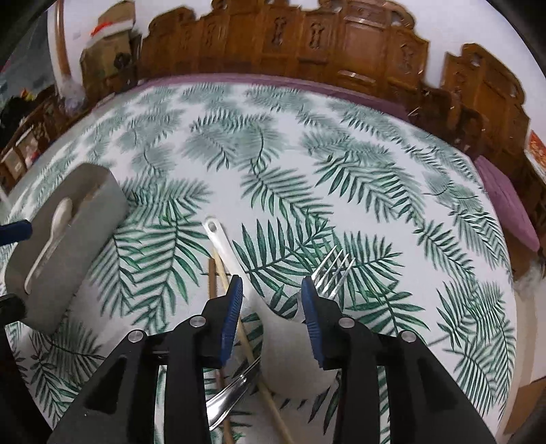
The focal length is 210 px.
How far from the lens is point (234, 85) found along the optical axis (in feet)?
1.622

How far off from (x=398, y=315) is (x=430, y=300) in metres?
0.045

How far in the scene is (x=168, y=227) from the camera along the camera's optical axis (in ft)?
0.651

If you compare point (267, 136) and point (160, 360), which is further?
point (267, 136)

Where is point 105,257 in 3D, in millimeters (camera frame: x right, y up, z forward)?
(-179, -28, 174)

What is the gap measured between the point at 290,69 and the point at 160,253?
1.177 meters

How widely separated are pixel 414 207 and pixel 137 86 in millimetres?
1938

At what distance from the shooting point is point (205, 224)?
20.1 cm

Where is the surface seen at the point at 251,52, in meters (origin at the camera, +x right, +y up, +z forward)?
(-0.118, 1.045, 0.905)

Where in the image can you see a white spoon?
(290, 345)

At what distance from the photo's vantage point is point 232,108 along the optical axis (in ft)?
1.239

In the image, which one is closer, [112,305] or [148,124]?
[112,305]

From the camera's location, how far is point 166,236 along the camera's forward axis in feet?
0.628

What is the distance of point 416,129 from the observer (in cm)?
38.8

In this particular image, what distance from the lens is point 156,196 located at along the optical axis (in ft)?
0.736

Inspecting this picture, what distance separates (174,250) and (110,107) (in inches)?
31.83

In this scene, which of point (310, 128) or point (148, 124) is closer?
point (310, 128)

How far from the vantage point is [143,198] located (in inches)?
8.78

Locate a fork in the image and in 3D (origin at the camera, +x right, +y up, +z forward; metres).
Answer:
[325, 287], at (0.044, -0.047, 0.165)

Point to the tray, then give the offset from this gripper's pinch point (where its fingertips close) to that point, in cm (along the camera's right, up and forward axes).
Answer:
(96,239), offset (-19.0, 2.7, 3.8)
